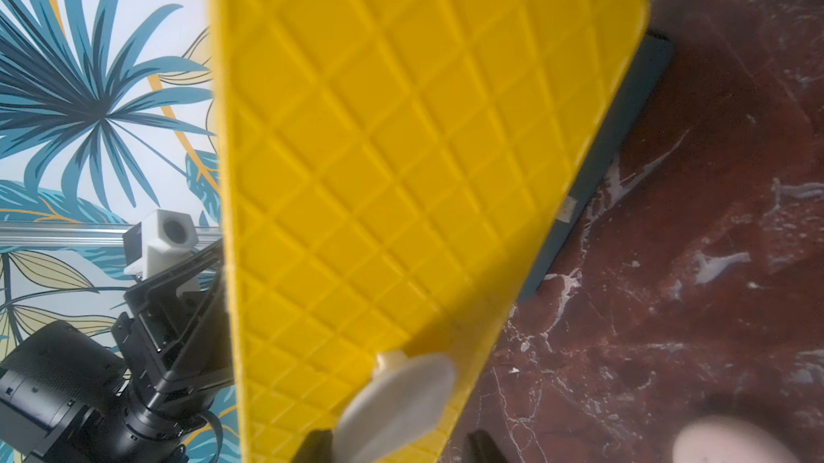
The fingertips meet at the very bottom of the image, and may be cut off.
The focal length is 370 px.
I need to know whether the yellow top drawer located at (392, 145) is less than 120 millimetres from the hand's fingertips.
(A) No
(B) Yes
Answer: (B) Yes
